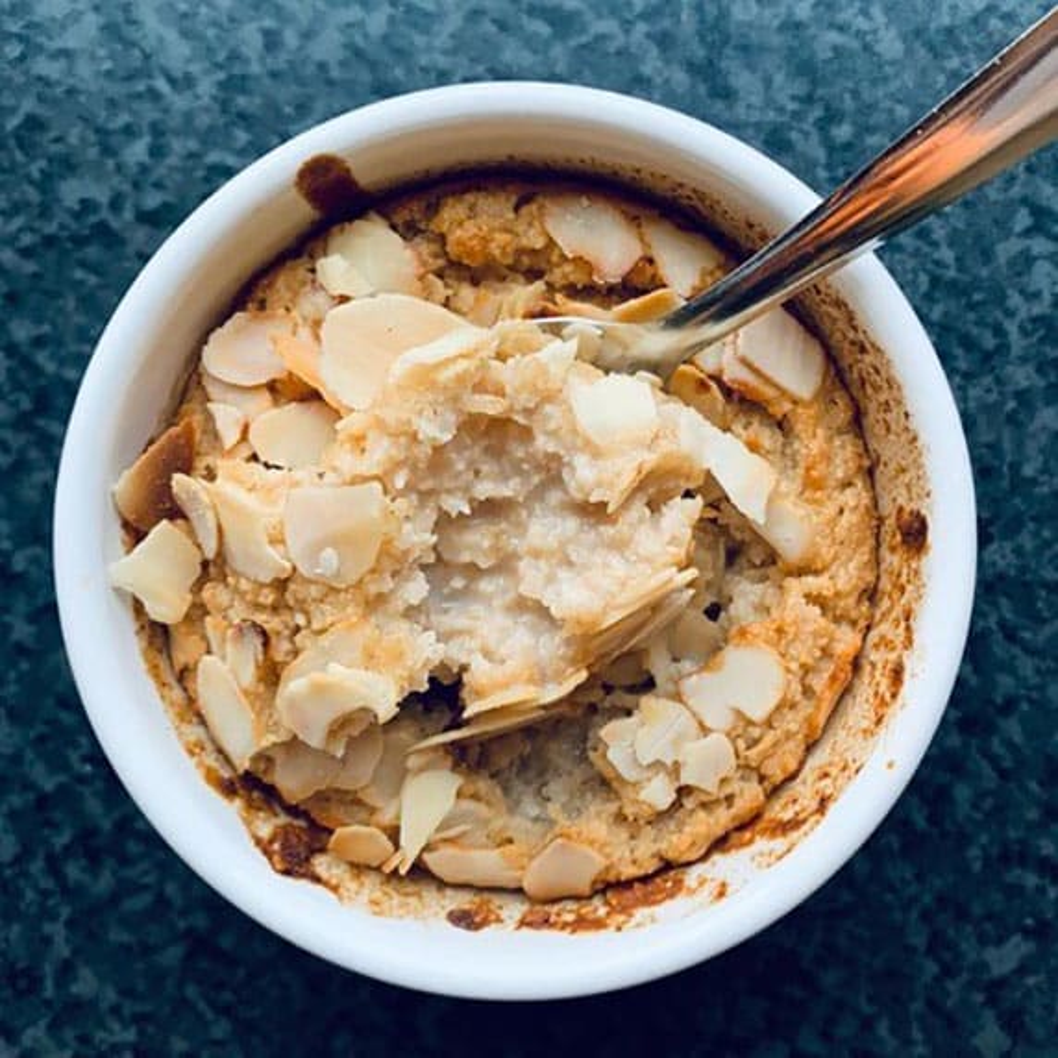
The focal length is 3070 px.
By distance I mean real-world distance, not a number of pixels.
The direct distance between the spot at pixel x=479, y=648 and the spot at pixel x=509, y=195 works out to 5.2 cm.
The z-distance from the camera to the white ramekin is 33.8 cm.
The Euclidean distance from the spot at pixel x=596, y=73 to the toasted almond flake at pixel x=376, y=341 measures 5.7 cm.
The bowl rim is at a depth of 32.9 cm.
